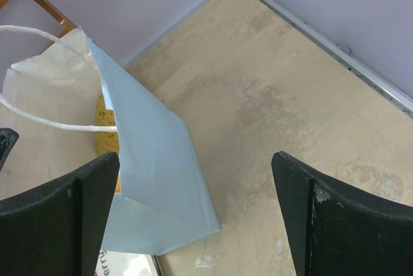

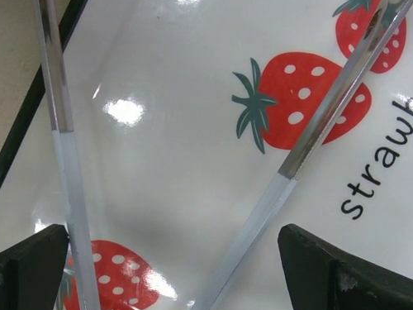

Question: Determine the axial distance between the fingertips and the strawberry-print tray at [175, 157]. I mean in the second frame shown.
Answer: 0.044 meters

